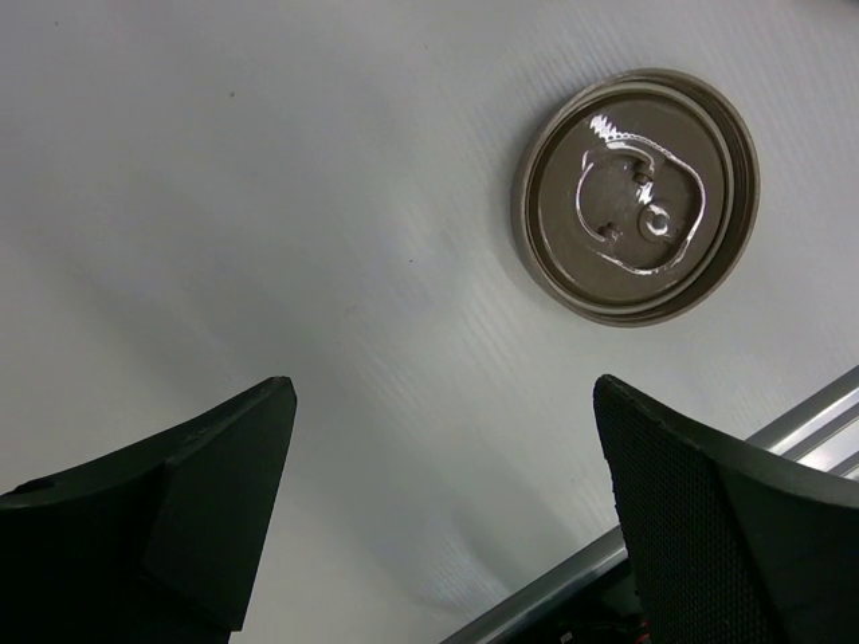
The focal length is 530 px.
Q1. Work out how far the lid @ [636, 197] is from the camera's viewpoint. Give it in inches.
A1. About 9.9in.

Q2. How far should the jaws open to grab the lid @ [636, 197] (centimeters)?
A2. About 11.5cm.

